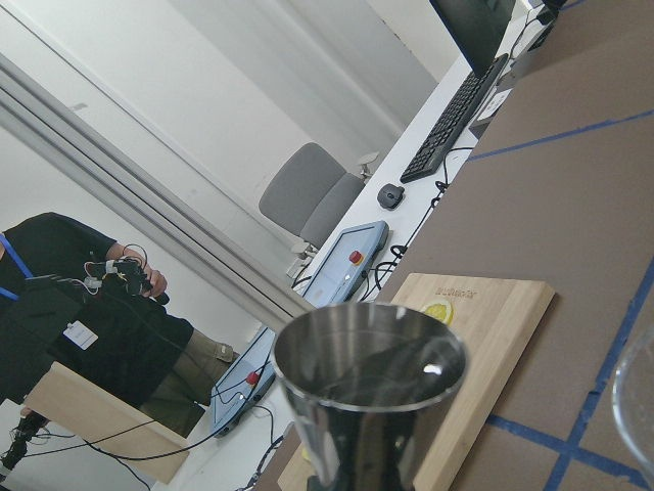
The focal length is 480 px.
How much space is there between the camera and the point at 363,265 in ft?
3.474

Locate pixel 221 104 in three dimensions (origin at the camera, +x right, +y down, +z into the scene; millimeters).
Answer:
(-574, -774, 2567)

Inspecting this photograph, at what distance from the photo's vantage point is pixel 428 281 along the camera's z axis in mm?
623

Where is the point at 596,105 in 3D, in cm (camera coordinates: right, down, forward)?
(35.5, -18.8, 62.6)

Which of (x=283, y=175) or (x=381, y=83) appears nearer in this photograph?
(x=283, y=175)

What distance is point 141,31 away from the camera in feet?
7.920

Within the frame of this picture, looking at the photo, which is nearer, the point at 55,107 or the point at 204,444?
the point at 55,107

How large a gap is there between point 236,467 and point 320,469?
87.4 cm

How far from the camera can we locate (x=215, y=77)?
255.2cm

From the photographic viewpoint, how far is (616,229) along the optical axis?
46.0 centimetres

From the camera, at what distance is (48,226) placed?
167.3cm

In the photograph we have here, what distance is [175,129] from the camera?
2484 millimetres

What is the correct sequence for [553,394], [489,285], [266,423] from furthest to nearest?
1. [266,423]
2. [489,285]
3. [553,394]

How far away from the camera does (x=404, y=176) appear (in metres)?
1.262

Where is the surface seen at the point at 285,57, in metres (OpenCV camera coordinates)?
(-0.234, -1.063, 2.654)

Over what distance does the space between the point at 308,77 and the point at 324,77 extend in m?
0.117

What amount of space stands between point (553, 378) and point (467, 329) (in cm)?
11.1

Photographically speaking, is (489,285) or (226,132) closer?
(489,285)

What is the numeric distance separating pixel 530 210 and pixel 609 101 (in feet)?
0.595

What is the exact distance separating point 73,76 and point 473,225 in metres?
2.331

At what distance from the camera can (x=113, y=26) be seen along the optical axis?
2.367m

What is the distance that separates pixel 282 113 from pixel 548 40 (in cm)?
195.2

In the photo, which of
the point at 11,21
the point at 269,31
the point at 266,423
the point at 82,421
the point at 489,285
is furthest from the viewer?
the point at 269,31
